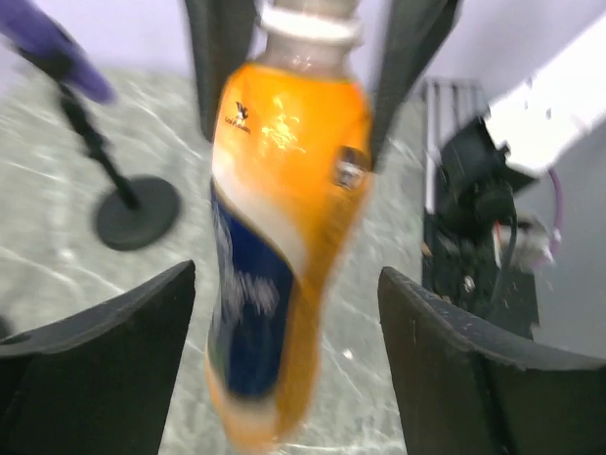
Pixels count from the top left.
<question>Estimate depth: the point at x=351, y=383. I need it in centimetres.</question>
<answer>approximately 38.3 cm</answer>
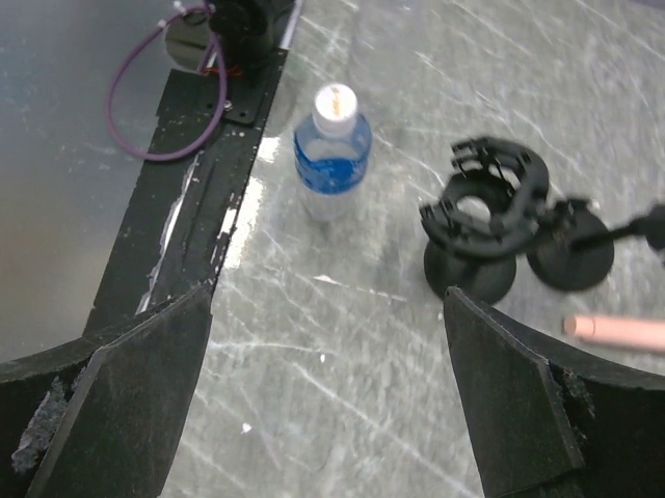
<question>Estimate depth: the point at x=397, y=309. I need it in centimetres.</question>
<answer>approximately 46.8 cm</answer>
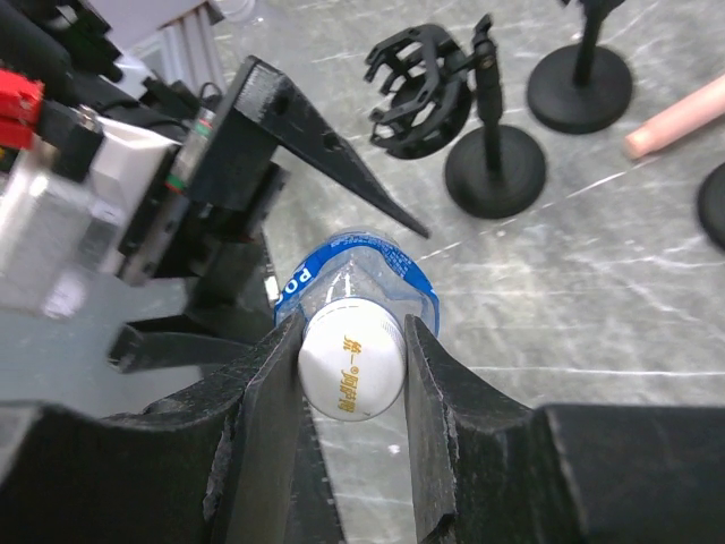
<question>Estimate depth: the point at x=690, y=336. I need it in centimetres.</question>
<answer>approximately 39.3 cm</answer>
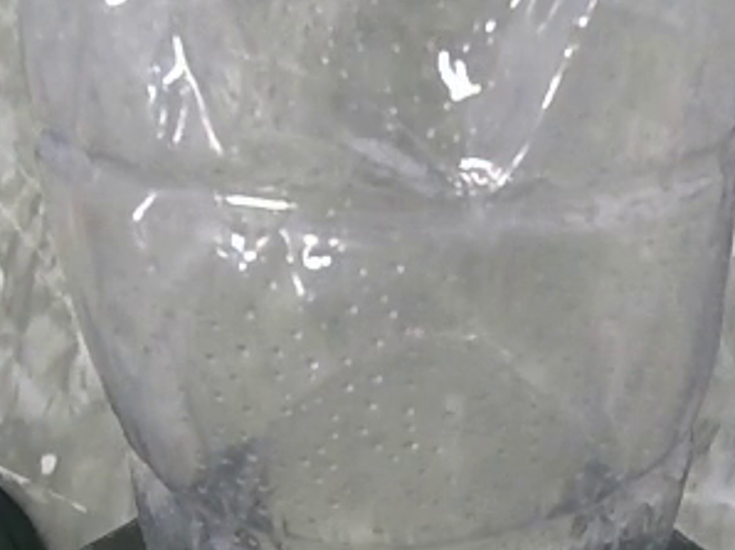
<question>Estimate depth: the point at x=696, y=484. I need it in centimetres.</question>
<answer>approximately 30.2 cm</answer>
